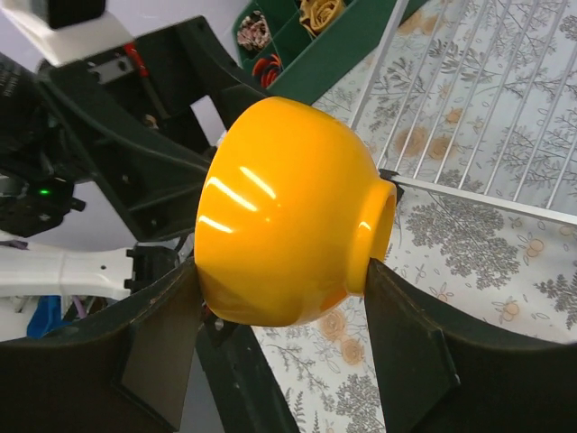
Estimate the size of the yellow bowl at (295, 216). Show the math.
Physical size ≈ 9.3 cm
Edges: (265, 326), (323, 113)
Size in pixels = √((323 − 265)² + (326 − 113)²) = 221 px
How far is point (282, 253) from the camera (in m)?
0.13
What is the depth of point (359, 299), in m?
0.41
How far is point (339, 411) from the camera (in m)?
0.39
